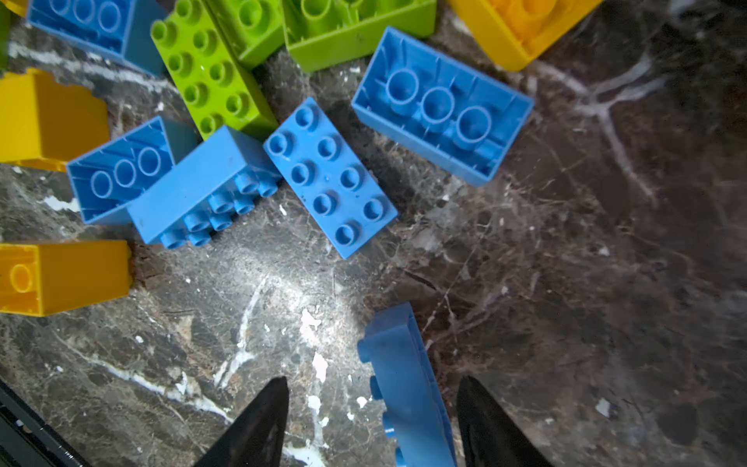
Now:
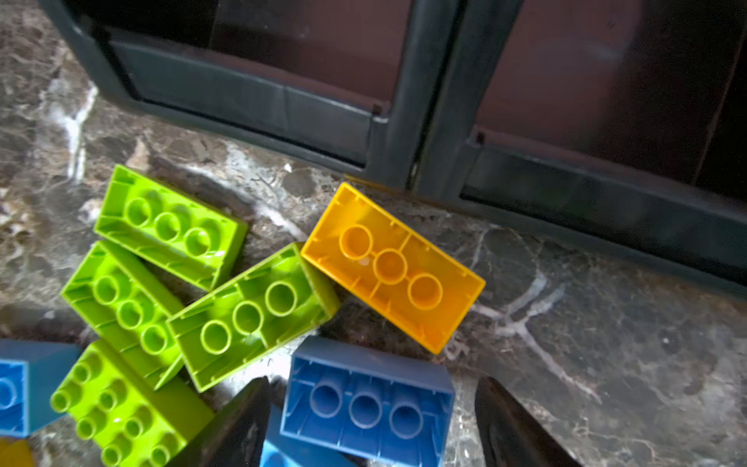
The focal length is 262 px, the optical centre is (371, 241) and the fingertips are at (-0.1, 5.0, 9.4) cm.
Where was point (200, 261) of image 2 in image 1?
out of view
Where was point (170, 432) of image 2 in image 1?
[245, 93]
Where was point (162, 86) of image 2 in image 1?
out of view
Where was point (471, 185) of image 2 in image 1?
out of view
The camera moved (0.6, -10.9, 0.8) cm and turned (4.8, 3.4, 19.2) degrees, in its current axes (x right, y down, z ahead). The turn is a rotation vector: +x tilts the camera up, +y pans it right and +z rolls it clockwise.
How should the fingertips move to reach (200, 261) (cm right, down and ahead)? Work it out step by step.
In image 1: out of view, so can't triangulate
Depth ≈ 12.2 cm
Right of the camera = (x - centre x) × depth / focal length = (200 - 371) × 12.2 / 262 = -8.0 cm
Down from the camera = (y - centre y) × depth / focal length = (261 - 241) × 12.2 / 262 = 0.9 cm
From the fingertips = (right, down, depth) - fingertips = (-8.0, 0.9, 12.2) - (-0.1, 5.0, 9.4) = (-7.9, -4.1, 2.8) cm
Between the fingers? no
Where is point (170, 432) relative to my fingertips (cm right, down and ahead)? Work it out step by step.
In image 1: (245, 93)
Lens distortion: small, but non-square pixels can throw off triangulation
Depth ≈ 11.4 cm
Right of the camera ≈ -8.8 cm
Down from the camera ≈ 7.8 cm
From the fingertips = (right, down, depth) - fingertips = (-8.8, 7.8, 11.4) - (-0.1, 5.0, 9.4) = (-8.7, 2.8, 2.0) cm
Between the fingers? no
